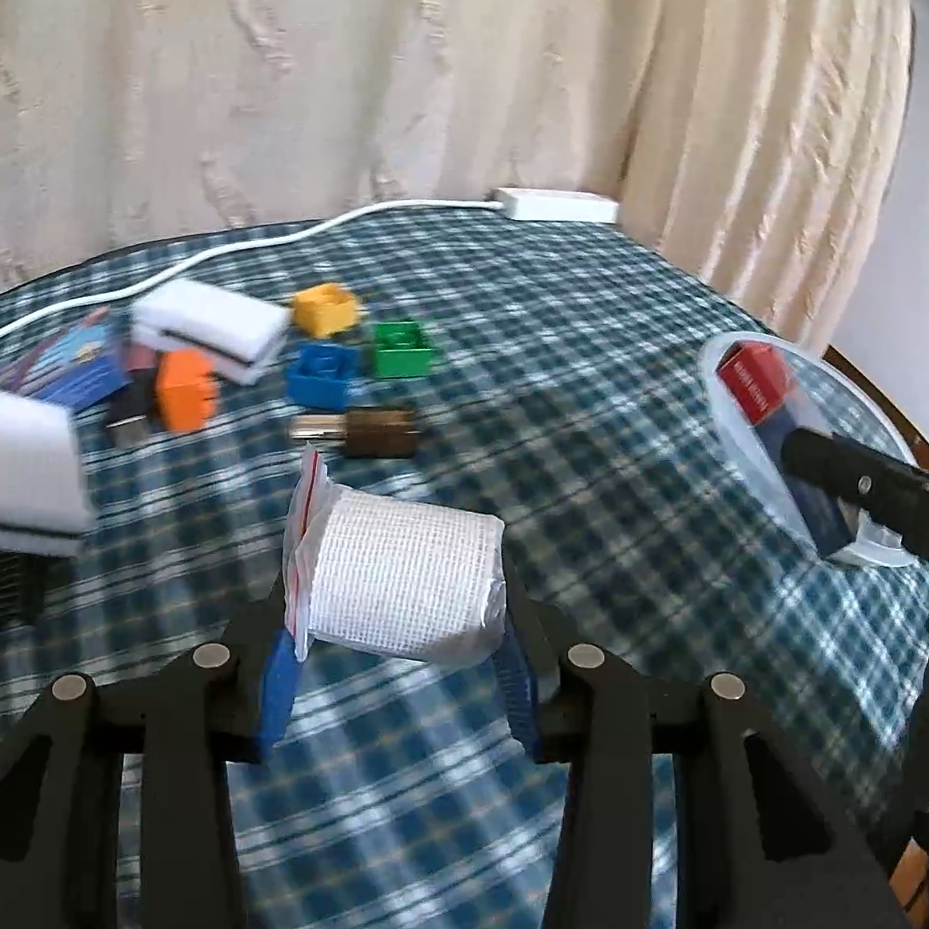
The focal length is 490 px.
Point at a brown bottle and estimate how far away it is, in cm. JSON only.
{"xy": [357, 432], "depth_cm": 22.7}
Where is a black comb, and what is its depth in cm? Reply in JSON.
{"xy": [9, 593], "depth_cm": 14.9}
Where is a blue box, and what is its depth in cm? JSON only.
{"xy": [70, 369], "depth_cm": 21.4}
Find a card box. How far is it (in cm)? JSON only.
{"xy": [758, 388], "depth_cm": 14.7}
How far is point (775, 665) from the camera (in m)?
0.158
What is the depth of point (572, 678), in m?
0.069
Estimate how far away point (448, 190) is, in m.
0.509
